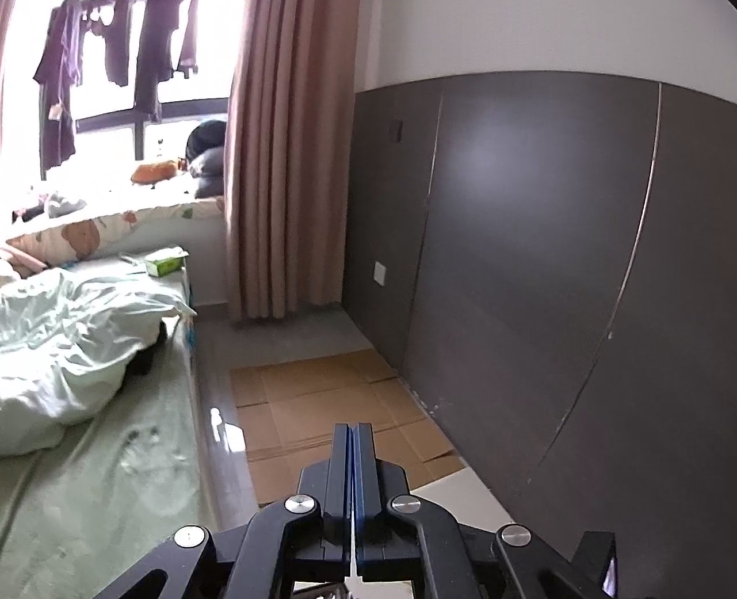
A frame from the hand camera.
> Range to the spot at (x=565, y=414)?
0.73 metres
> How much more distant from the viewpoint is the spot at (x=235, y=357) than the spot at (x=213, y=544)?
1.43 metres
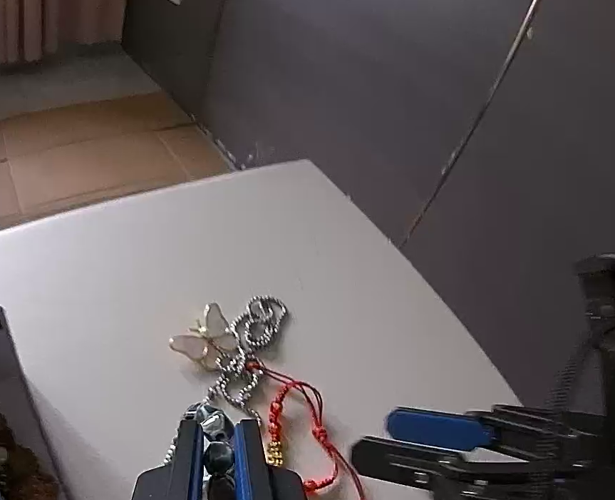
> Range to the spot at (x=349, y=300)?
0.31 metres
> How much more distant from the viewpoint is the spot at (x=132, y=80) than the spot at (x=16, y=330)?
1.16 metres
